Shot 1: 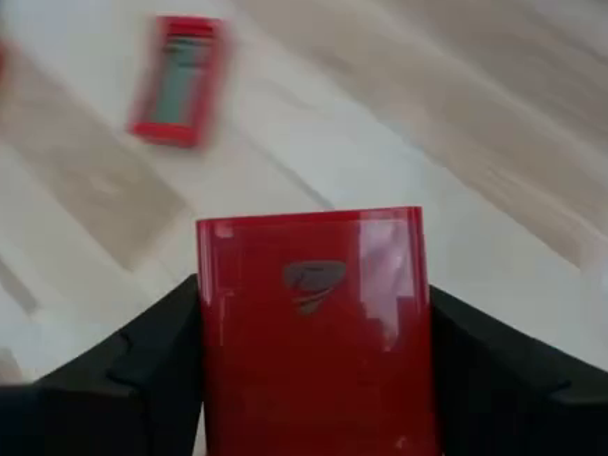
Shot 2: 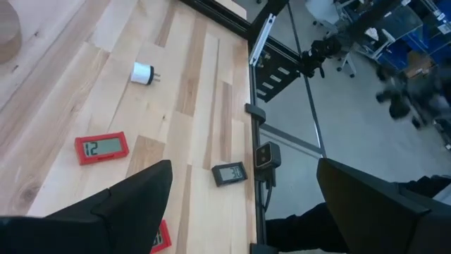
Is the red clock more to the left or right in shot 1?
Left
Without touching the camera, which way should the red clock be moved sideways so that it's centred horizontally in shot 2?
Right
